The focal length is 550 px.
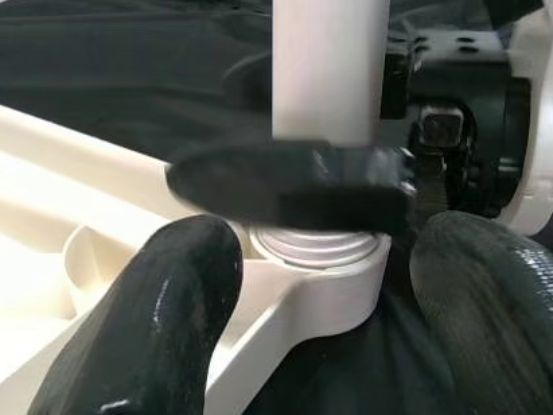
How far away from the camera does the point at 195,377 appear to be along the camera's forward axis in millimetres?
70

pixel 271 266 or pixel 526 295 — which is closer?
pixel 526 295

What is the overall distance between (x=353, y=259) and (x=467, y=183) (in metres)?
0.051

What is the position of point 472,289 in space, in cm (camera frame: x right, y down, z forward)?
(2.7, 1.1, 7.6)

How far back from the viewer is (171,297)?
6.9cm

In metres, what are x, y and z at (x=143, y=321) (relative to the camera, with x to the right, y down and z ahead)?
(-0.016, 0.013, 0.064)

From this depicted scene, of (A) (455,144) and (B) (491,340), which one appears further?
(A) (455,144)

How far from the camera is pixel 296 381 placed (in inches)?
8.21

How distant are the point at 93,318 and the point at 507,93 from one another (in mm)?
128

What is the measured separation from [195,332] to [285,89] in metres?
0.114

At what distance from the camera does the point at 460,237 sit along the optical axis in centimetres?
8.2

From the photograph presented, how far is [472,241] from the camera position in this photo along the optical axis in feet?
0.259

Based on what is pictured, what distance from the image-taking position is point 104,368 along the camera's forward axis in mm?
59

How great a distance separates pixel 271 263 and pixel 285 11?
83 millimetres

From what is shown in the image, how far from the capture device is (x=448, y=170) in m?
0.161

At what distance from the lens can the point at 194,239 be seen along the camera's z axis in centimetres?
8.6

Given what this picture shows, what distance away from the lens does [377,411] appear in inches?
7.96

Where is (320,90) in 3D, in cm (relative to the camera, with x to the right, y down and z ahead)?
(1.3, -3.5, 16.5)

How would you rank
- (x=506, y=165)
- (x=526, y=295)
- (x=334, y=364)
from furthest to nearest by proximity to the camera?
(x=334, y=364)
(x=506, y=165)
(x=526, y=295)

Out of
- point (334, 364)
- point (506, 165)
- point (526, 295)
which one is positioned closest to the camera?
point (526, 295)

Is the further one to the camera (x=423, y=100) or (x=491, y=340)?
(x=423, y=100)

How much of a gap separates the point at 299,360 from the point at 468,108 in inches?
4.63
